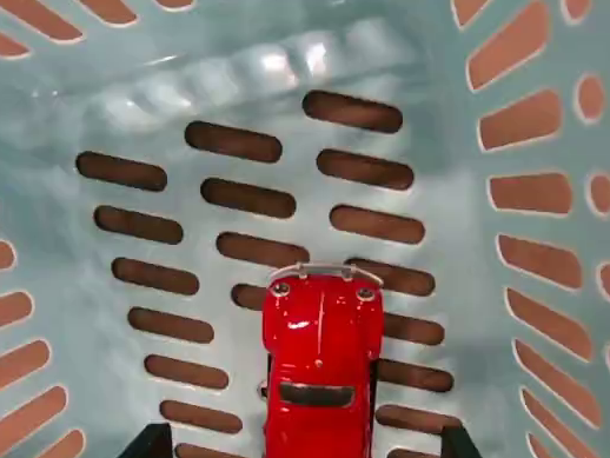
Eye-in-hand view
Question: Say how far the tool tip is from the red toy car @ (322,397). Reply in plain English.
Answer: Approximately 1.4cm.

